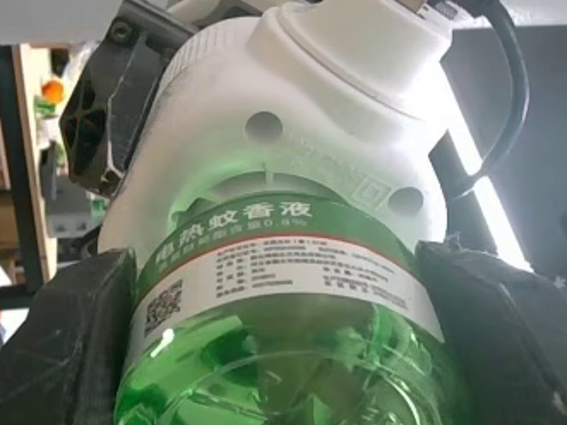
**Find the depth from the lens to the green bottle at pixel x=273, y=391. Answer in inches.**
3.1 inches

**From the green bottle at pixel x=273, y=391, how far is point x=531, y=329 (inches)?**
1.1 inches

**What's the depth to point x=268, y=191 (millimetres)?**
106 millimetres

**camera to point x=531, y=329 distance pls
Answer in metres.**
0.073 metres

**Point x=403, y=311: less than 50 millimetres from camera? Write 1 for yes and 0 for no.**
0

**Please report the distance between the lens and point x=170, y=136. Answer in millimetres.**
108 millimetres

